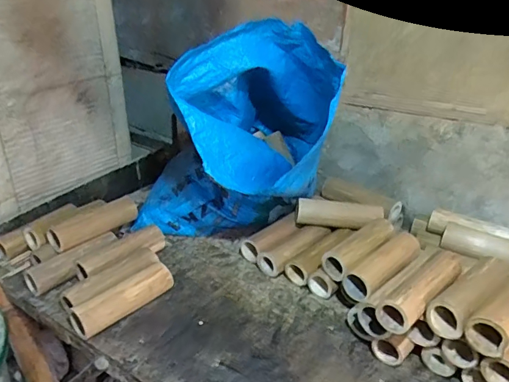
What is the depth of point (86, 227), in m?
0.926
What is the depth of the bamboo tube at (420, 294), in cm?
67.0
